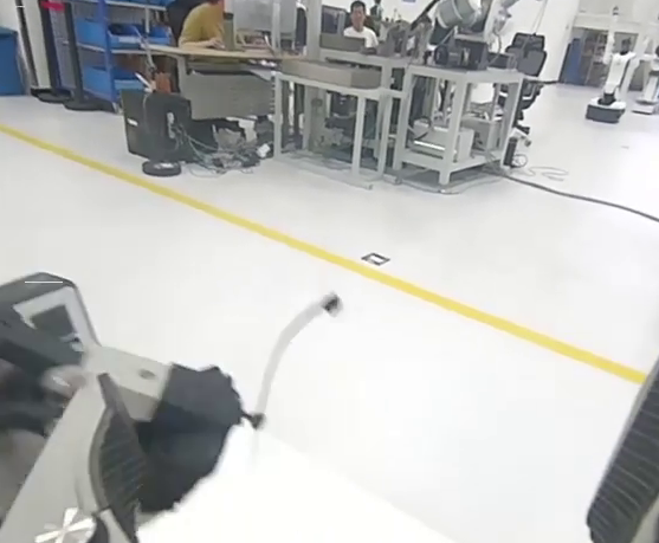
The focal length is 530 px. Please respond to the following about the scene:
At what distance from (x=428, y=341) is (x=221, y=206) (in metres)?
1.705

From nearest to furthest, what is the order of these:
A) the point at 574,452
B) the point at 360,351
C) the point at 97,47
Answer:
the point at 574,452 < the point at 360,351 < the point at 97,47

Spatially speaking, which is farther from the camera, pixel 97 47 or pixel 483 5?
pixel 97 47

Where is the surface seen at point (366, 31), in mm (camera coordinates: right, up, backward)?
(327, 1875, -4498)

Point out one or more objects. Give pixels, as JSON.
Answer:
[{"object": "zip tie", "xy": [285, 338]}]

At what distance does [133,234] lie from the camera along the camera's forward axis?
278.2 centimetres

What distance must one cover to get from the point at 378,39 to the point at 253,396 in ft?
12.012

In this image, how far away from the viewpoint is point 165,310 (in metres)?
2.134

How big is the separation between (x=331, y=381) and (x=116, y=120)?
4116 millimetres

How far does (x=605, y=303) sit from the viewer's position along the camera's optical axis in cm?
249.1

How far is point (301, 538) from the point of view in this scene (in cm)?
44.8

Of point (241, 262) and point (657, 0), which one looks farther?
point (657, 0)

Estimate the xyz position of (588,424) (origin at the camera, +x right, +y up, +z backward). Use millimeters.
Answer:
(879, -521, -1650)

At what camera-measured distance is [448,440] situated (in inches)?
60.87

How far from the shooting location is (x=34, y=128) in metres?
4.495

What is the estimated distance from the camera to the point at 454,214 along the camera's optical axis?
3.502 metres

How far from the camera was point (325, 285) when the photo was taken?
2429mm

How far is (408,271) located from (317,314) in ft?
2.299
